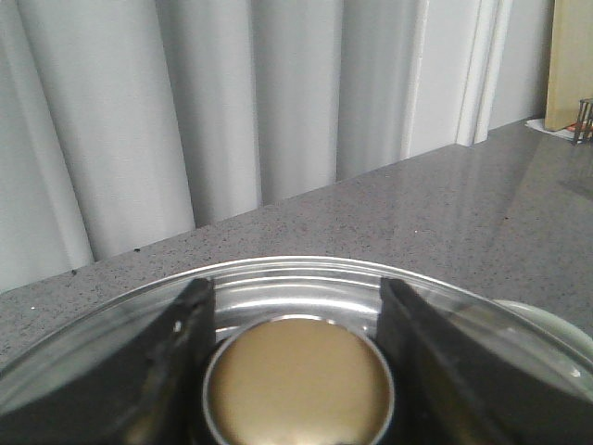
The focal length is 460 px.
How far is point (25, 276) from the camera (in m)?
0.446
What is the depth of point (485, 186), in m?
0.628
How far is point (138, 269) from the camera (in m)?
0.450
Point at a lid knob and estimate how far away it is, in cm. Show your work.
Location: (297, 382)
Edge pixels: (203, 380), (393, 380)
Size in pixels = 393 - 203 = 190 px
True size ~ 3.7 cm
Depth = focal length * true size / size in pixels = 460 * 3.7 / 190 = 9.0 cm
